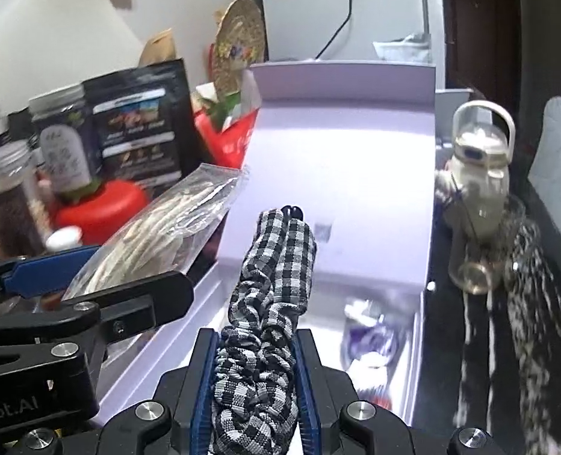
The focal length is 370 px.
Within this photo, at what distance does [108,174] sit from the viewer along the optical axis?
403 millimetres

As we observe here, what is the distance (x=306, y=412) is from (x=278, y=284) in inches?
2.06

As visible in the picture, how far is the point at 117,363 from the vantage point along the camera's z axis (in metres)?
0.299

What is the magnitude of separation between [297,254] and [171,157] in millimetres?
332

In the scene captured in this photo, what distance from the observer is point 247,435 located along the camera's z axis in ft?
0.282

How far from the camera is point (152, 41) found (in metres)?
0.398

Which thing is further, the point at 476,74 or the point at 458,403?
the point at 476,74

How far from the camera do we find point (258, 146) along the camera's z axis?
0.445m

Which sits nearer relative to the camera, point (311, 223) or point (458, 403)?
point (458, 403)

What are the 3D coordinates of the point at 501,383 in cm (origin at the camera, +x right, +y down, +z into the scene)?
(21.5, 14.6, 28.6)

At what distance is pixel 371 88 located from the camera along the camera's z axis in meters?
0.413

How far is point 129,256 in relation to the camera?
137 millimetres

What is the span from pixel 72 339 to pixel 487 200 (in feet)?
1.637

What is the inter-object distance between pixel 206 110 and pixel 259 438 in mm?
725

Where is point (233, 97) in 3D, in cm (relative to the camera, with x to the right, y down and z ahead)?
(-8.8, -25.0, 67.8)

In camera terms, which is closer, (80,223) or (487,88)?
(80,223)

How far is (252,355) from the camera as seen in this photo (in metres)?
0.104
